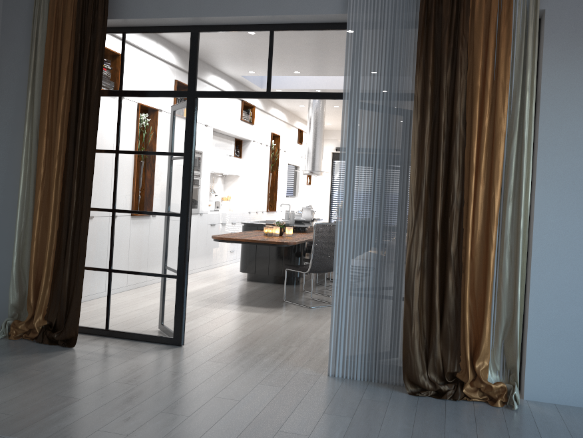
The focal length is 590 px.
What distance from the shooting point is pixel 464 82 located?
161 inches

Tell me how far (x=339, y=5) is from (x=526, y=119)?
1602 millimetres

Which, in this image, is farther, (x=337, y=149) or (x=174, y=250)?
(x=337, y=149)

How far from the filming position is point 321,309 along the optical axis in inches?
276

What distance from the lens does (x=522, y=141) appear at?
397 cm

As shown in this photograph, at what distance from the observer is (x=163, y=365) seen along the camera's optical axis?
4.45m

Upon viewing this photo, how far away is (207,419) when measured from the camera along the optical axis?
345 cm

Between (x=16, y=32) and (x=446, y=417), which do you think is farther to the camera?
(x=16, y=32)

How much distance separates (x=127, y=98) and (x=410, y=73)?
245 cm

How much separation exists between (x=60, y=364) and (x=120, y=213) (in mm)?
1378

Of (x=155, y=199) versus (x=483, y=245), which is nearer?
(x=483, y=245)

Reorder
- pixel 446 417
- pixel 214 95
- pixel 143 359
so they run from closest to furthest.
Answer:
pixel 446 417 < pixel 143 359 < pixel 214 95

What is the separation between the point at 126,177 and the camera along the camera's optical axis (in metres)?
5.13

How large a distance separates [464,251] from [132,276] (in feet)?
9.17

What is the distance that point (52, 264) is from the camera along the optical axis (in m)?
4.97

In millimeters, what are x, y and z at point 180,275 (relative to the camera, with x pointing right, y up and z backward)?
(-939, -469, -5004)

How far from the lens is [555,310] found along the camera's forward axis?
404 cm

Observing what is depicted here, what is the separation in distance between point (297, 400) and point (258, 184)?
28.7ft

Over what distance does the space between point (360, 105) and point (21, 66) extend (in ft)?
9.90

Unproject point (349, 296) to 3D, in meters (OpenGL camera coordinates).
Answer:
(0.42, -0.57, -4.36)

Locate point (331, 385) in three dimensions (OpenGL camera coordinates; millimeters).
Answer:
(284, -1167, -4207)

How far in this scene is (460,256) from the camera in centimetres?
411

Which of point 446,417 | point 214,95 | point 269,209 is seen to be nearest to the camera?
point 446,417
